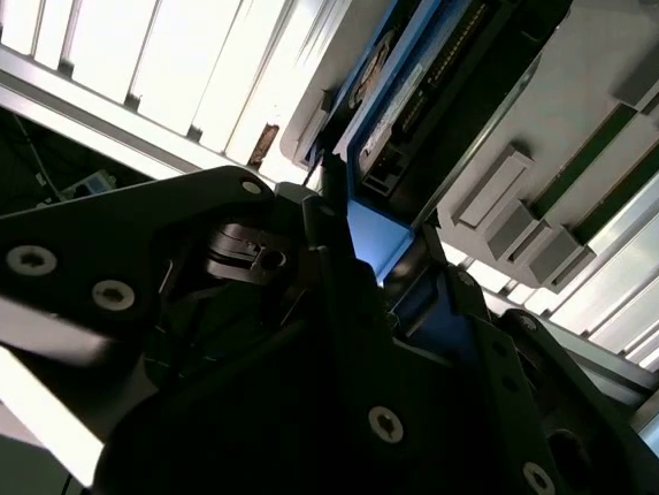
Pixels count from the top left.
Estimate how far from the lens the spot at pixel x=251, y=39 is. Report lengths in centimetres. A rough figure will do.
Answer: It's 25 centimetres away.
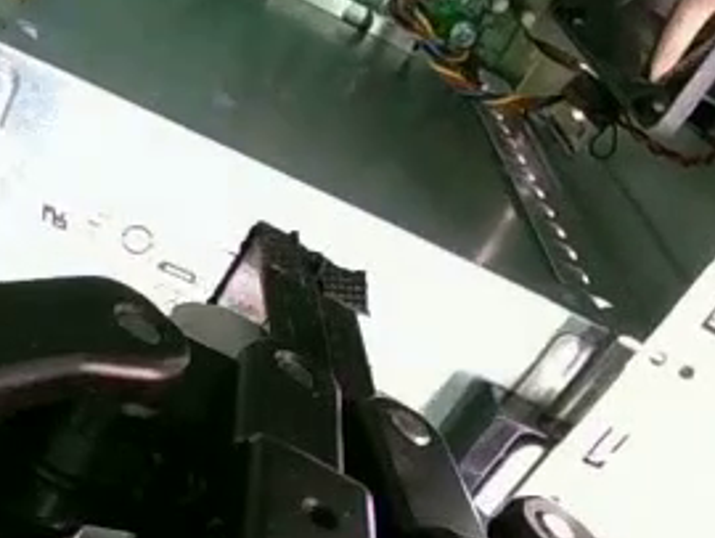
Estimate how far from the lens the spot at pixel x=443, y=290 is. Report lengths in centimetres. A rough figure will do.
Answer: It's 22 centimetres away.
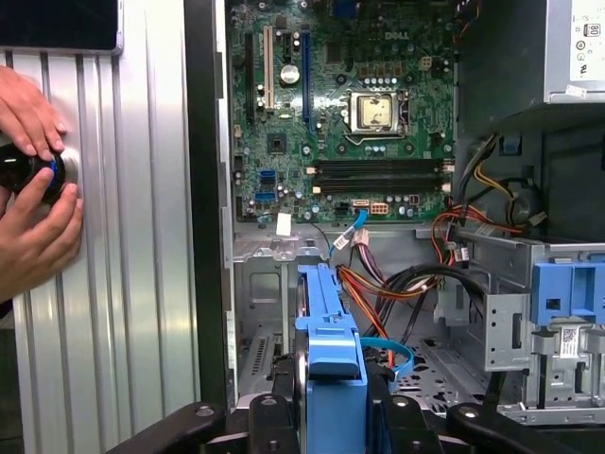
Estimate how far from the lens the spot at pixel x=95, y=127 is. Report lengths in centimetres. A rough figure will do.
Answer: It's 43 centimetres away.
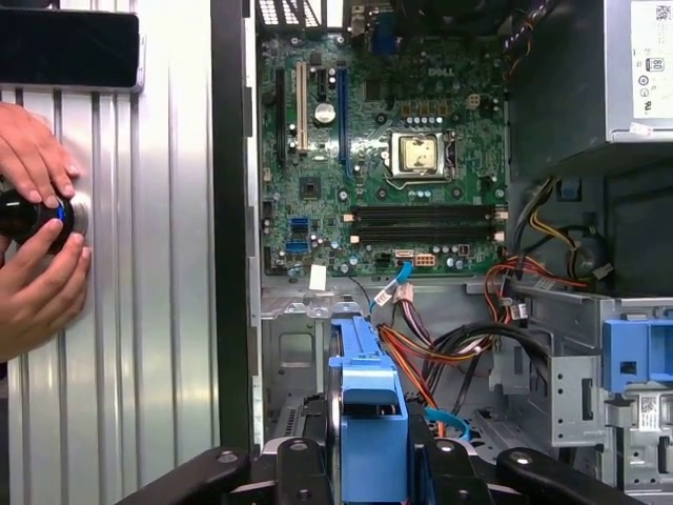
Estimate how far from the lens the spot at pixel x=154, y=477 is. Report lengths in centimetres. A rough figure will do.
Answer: It's 43 centimetres away.
